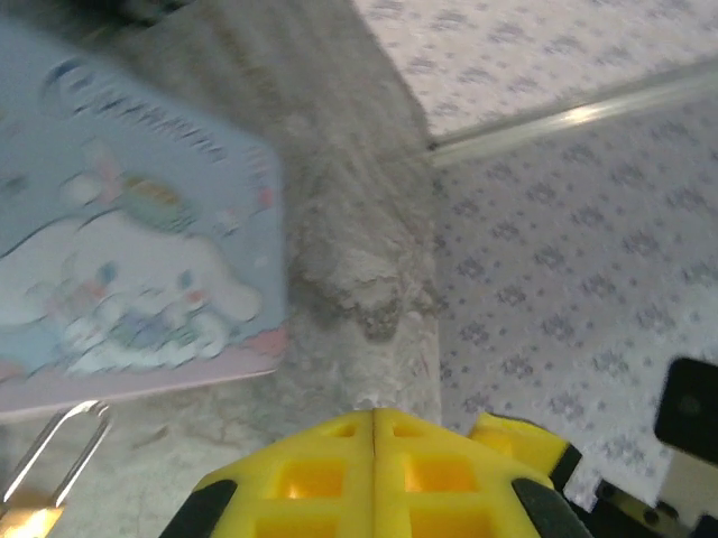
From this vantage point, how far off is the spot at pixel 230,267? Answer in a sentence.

Its depth is about 21.7 cm.

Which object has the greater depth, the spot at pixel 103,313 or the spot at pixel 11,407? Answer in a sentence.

I'd go with the spot at pixel 103,313.

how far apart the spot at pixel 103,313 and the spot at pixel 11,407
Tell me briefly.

roughly 4.0 cm

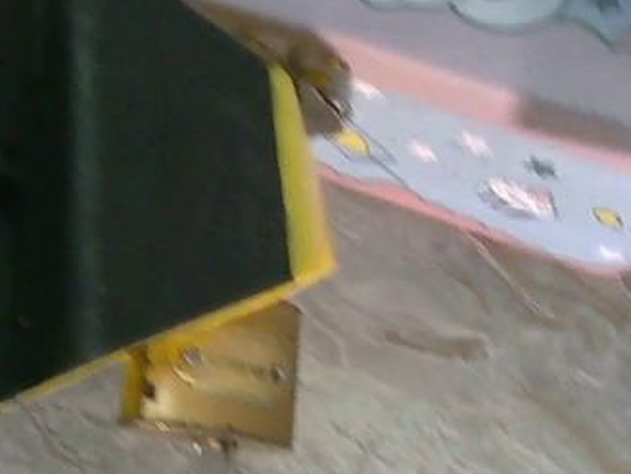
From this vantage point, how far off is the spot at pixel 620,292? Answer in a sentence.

Its depth is about 18.4 cm.

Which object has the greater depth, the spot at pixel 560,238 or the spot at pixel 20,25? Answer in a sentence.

I'd go with the spot at pixel 560,238.

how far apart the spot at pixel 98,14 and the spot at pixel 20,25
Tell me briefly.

roughly 1.0 cm

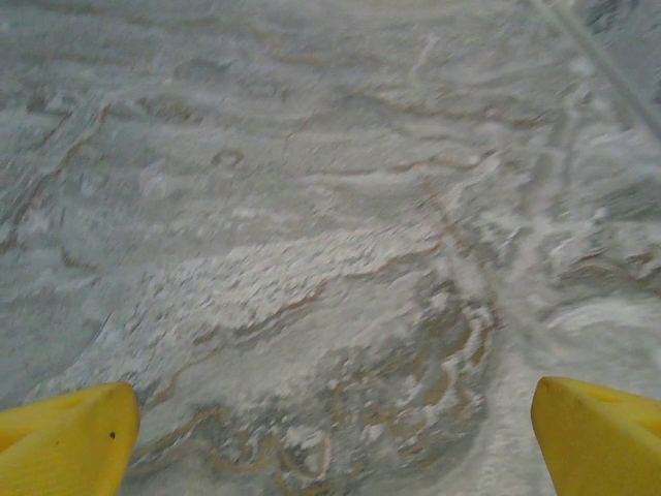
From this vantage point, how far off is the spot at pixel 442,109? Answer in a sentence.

Its depth is about 22.8 cm.

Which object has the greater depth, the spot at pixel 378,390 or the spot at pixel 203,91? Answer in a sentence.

I'd go with the spot at pixel 203,91.

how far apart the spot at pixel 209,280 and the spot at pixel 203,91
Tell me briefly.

roughly 12.3 cm

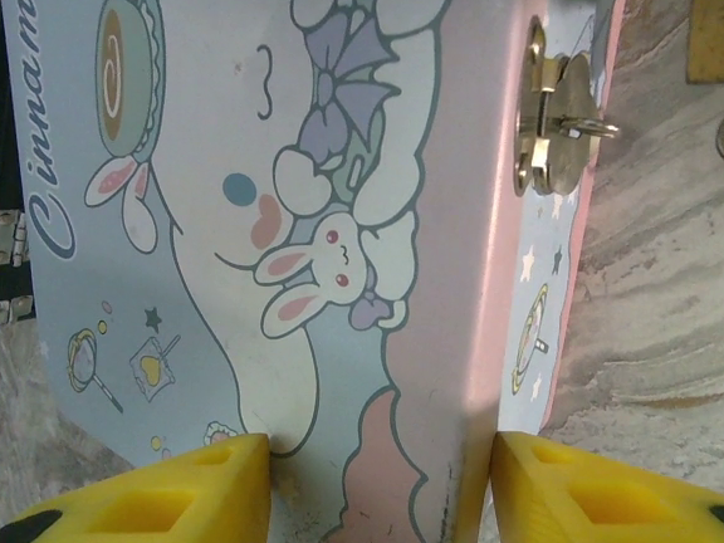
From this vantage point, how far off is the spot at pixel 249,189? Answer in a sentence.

Its depth is about 8.2 cm.

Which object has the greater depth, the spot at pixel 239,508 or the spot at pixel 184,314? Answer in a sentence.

I'd go with the spot at pixel 184,314.

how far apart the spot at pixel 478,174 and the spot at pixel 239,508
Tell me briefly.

roughly 5.9 cm

